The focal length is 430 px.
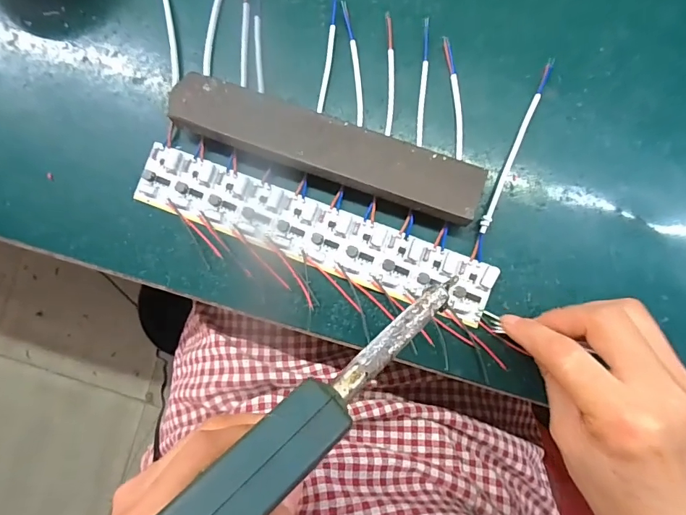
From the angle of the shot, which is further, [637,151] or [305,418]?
[637,151]

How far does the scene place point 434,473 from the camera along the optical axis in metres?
0.32

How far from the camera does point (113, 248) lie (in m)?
0.29

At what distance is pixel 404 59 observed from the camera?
0.28 m

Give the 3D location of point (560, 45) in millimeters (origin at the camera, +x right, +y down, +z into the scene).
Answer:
(142, -138, 281)

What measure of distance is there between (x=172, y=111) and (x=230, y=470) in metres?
0.21

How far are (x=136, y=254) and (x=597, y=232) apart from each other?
0.30 metres

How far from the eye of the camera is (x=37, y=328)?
1028 mm

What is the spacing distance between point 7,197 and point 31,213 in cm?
2.0

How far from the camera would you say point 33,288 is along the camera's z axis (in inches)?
40.43

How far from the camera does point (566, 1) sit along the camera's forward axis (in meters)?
0.29

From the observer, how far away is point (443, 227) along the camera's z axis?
275 mm

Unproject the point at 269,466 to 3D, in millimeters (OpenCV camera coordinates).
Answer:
(-27, 77, 158)

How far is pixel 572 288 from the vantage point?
0.27 m

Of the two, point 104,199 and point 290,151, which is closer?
point 290,151

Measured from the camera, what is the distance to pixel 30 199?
29.7 cm

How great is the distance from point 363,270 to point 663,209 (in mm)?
193

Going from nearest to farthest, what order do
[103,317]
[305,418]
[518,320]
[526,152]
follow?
[305,418] < [518,320] < [526,152] < [103,317]

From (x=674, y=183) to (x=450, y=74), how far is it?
0.16 m

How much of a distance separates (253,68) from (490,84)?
15.9cm

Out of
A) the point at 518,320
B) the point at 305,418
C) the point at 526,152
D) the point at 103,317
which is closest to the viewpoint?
the point at 305,418

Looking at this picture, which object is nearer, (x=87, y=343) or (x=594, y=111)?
(x=594, y=111)

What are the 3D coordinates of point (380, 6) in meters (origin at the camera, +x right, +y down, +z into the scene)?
(0.025, -0.170, 0.290)
